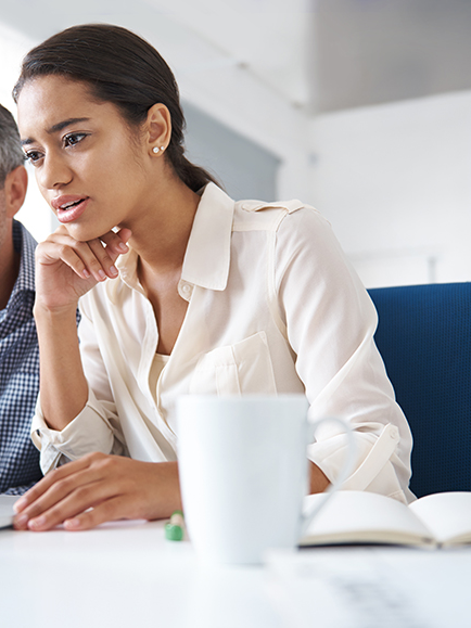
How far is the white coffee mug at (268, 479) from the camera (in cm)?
47.0
